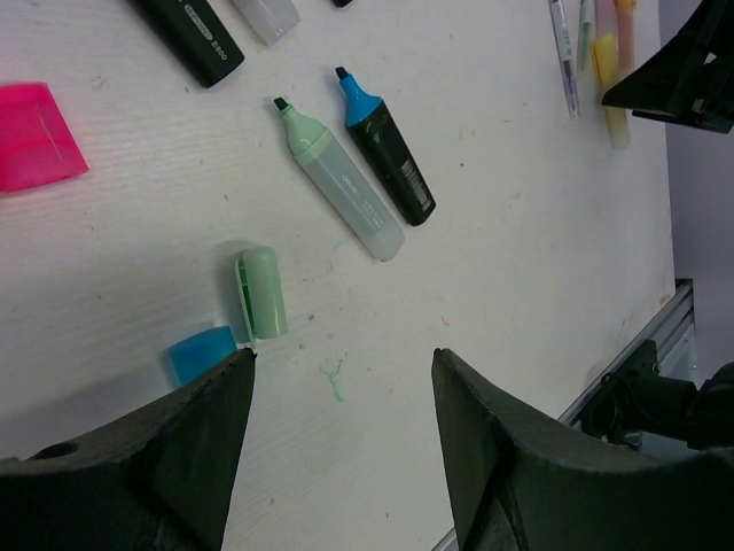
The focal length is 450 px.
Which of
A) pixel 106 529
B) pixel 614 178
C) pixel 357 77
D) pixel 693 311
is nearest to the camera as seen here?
pixel 106 529

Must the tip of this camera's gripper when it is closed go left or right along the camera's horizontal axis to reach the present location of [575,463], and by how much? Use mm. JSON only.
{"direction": "right", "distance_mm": 34}

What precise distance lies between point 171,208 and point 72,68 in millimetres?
59

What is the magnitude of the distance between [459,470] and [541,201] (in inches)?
12.82

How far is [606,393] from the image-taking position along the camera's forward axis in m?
0.474

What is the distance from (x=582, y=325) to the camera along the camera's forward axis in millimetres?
449

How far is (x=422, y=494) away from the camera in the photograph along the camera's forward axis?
297 millimetres

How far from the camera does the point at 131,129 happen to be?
175 millimetres

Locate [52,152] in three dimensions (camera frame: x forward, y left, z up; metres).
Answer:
(0.146, 0.106, 0.042)

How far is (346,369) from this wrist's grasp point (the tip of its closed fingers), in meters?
0.106

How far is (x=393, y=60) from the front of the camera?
0.874ft

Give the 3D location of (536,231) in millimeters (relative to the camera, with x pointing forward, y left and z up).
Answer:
(383, -139, 41)

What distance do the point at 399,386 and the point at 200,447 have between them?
194 mm

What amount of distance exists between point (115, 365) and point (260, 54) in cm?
15.2

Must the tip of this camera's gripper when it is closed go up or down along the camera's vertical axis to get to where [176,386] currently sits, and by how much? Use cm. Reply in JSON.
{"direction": "down", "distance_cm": 2.1}

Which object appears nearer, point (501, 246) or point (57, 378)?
point (57, 378)

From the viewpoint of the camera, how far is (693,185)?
0.637 m

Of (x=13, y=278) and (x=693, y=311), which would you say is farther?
(x=693, y=311)

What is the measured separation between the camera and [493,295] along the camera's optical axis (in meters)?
0.344

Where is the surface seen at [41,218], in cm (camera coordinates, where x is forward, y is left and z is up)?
(15.7, 11.8, 2.1)

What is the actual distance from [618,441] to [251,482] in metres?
0.430

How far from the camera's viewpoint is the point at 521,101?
0.361m

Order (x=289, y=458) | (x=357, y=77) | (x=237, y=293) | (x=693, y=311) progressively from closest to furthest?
(x=237, y=293), (x=289, y=458), (x=357, y=77), (x=693, y=311)

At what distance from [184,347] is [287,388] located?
6.0cm

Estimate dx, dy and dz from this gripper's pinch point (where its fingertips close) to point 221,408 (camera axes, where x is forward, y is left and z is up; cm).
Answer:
(-3.9, 2.9, -0.7)

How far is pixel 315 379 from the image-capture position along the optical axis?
0.237 m

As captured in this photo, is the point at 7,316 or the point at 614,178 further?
the point at 614,178
